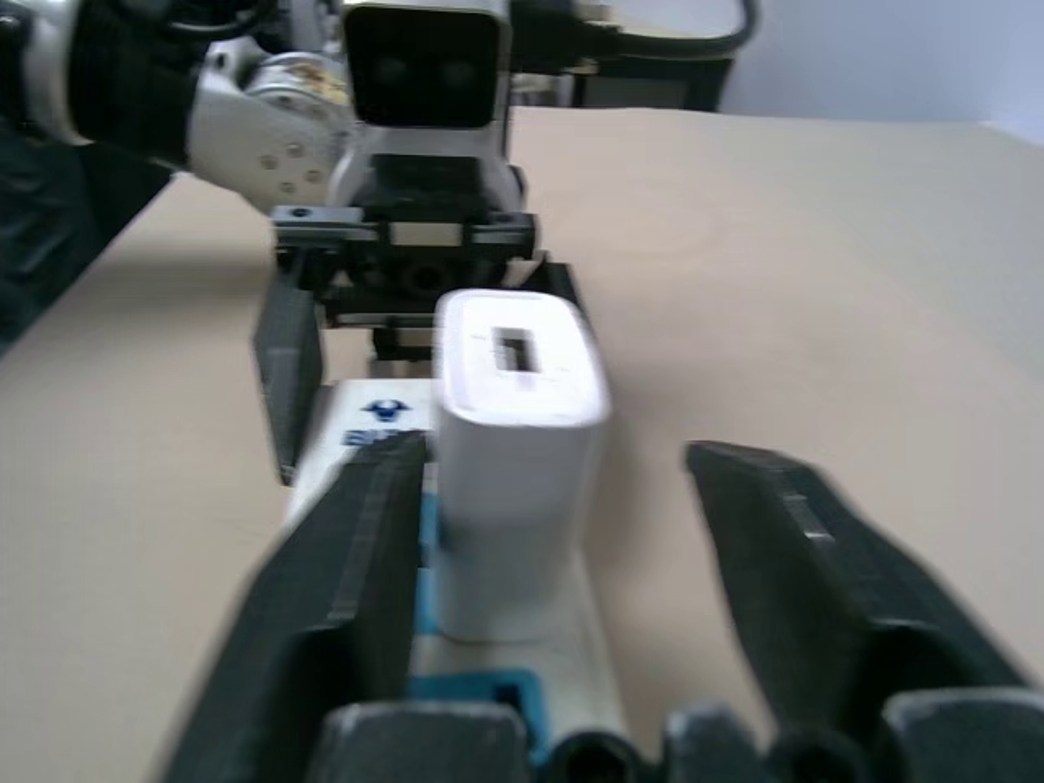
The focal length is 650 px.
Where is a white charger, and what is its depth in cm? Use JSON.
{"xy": [519, 390], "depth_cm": 10.1}
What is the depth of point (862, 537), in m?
0.07
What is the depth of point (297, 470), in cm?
14.2
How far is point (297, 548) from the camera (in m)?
0.07
